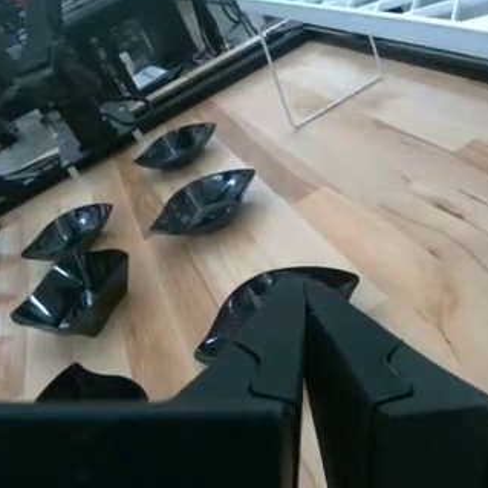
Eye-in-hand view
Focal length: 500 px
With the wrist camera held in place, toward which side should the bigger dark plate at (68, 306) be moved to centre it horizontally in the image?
right
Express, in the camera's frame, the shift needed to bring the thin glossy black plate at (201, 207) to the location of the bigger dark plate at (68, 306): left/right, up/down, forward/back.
left by 116 millimeters, down by 90 millimeters and back by 30 millimeters
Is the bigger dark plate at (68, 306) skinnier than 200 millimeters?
yes
